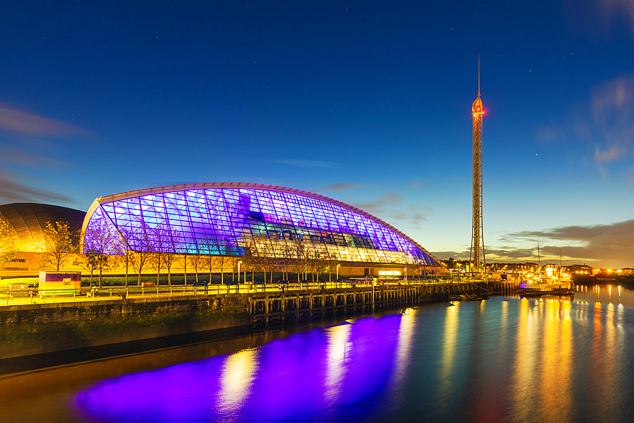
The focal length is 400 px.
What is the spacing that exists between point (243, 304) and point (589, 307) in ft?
233

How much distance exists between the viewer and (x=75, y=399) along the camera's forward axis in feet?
67.1

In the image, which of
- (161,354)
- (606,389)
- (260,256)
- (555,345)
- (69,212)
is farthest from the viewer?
(69,212)

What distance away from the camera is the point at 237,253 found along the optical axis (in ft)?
227

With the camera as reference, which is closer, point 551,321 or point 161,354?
point 161,354

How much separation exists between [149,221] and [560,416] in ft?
201

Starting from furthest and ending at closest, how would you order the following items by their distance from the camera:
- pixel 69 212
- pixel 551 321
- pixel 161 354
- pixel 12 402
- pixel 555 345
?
1. pixel 69 212
2. pixel 551 321
3. pixel 555 345
4. pixel 161 354
5. pixel 12 402

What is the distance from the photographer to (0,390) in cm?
2086

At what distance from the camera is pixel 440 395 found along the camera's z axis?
76.0 ft

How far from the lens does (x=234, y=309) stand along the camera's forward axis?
128ft

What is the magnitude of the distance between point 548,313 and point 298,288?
41.7 m

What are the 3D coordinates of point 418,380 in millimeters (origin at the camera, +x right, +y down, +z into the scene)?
(6563, 10945, 25984)

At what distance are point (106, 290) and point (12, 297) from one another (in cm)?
690

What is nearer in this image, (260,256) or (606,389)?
(606,389)

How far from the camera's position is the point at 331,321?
47500mm

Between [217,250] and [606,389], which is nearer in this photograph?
[606,389]

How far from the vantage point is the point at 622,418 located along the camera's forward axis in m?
20.1

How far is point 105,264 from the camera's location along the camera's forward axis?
48531 mm

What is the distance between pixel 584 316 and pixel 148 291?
62.7 metres

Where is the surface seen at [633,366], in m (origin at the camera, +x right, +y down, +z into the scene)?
(24.03, 11.78, 30.38)

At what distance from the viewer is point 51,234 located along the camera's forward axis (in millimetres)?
51031

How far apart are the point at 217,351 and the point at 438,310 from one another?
4316 centimetres

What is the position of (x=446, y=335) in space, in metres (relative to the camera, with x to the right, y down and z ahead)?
(13.46, 12.97, 41.78)
